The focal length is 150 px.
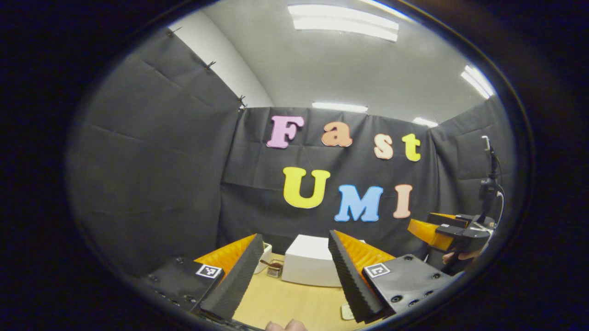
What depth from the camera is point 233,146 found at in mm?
1263

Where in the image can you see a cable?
(503, 204)

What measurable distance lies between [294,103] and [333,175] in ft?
9.566

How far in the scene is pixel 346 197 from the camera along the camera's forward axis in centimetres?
109.1

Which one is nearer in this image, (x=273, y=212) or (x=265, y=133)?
(x=273, y=212)

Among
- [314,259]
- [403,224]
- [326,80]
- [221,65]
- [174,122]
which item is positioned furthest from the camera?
[326,80]

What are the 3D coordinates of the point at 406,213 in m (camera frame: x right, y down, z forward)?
(0.984, 0.446, 0.955)

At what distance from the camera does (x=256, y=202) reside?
3.580 ft

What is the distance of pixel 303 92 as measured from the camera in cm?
284.8

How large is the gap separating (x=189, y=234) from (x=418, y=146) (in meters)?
2.193

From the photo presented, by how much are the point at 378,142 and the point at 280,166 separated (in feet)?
3.036

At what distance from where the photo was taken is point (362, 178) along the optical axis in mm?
1117

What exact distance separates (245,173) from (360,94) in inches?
106.52

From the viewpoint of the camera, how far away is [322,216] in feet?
3.466

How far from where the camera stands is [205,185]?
3.125 ft

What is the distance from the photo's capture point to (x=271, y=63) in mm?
2108

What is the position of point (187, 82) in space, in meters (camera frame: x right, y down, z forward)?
(-0.790, -0.725, 0.686)

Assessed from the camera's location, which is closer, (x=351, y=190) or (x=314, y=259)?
(x=314, y=259)
